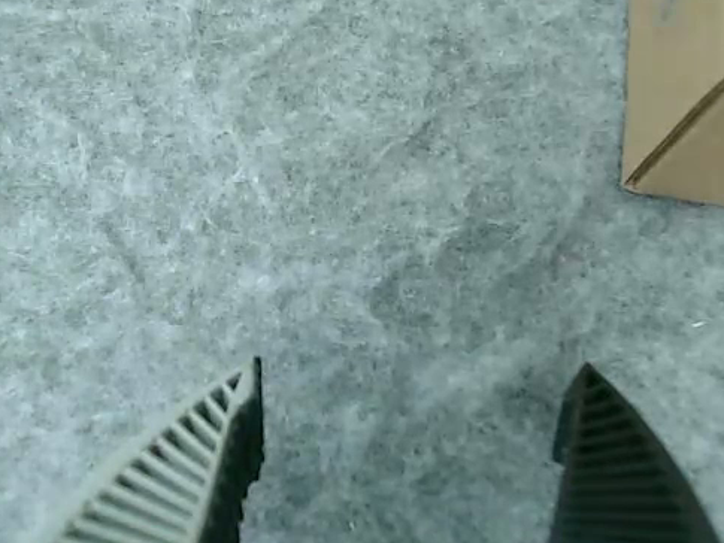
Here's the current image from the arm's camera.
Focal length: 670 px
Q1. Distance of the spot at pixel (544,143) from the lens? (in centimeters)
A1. 17.8 cm

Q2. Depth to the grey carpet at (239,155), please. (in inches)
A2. 6.9 in

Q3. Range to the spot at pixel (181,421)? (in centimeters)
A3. 11.1 cm

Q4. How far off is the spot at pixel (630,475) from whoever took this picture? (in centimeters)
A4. 10.2 cm

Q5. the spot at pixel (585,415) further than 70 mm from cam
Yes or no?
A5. Yes

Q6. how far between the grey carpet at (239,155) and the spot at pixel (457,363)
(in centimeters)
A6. 7.7 cm

